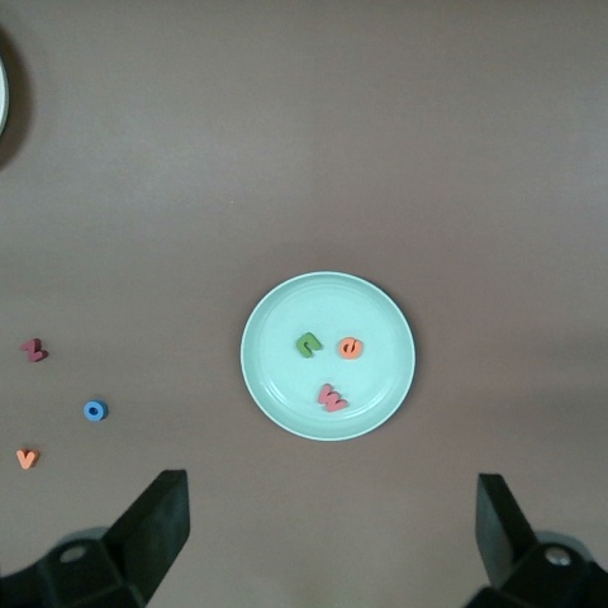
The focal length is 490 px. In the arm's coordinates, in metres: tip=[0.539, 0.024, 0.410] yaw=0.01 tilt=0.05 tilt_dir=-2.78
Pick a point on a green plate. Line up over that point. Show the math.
Green plate: at (373, 310)
Going straight down, the gripper lands at: (373, 310)
Offset right in the image ~ -0.001 m
Offset up in the image ~ 0.000 m
Image right, in the arm's axes = (cos(yaw), sin(yaw)) = (cos(0.01), sin(0.01)) = (1.000, 0.010)
Image up, in the arm's axes = (-sin(yaw), cos(yaw)) = (-0.010, 1.000)
Move = offset right * image right + offset up * image up = -0.001 * (1.000, 0.010) + 0.000 * (-0.010, 1.000) = (-0.001, 0.000) m
Target = tip + move = (0.539, 0.024) + (-0.001, 0.000) = (0.538, 0.024) m
Length of the move = sqrt((-0.001)**2 + 0.000**2) = 0.001 m
Lined up to begin with (within 0.02 m)? 0.001 < 0.02, so yes
